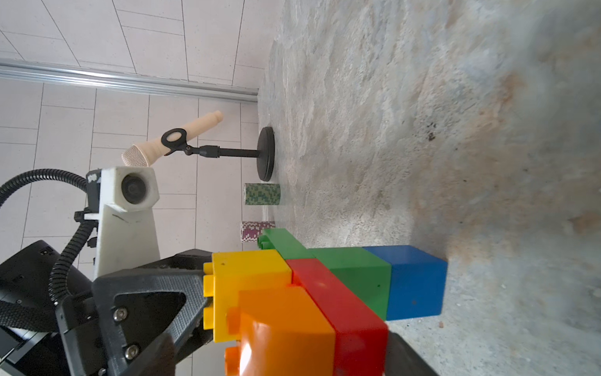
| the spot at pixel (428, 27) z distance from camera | 7.4 in. |
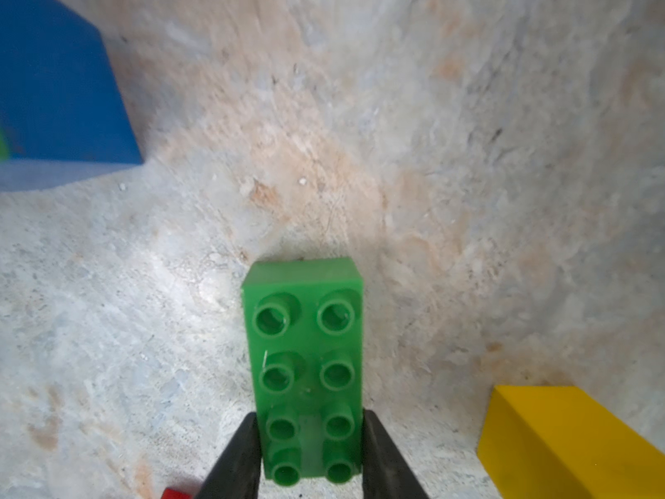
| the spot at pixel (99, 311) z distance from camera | 3.4 in. |
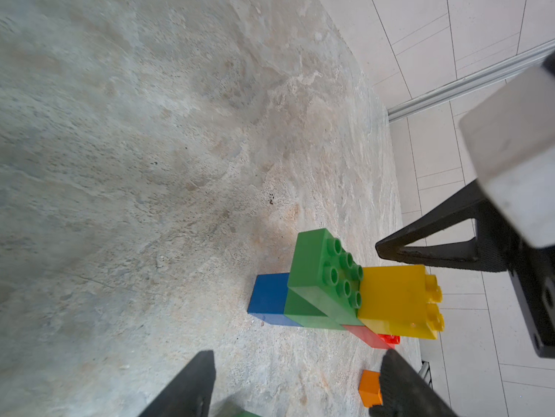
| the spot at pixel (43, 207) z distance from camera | 4.7 in. |
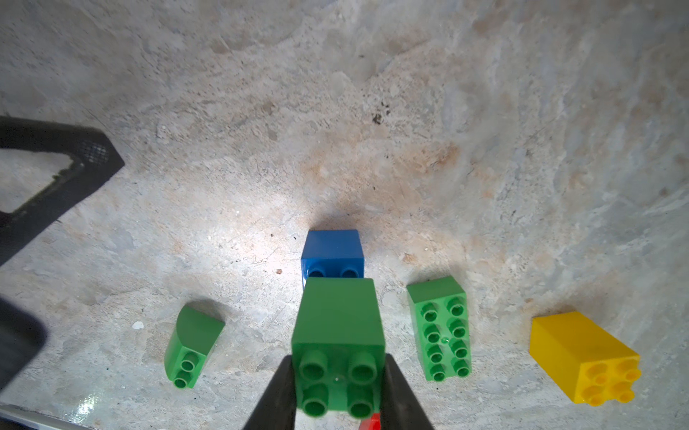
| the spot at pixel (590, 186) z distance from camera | 5.8 in. |
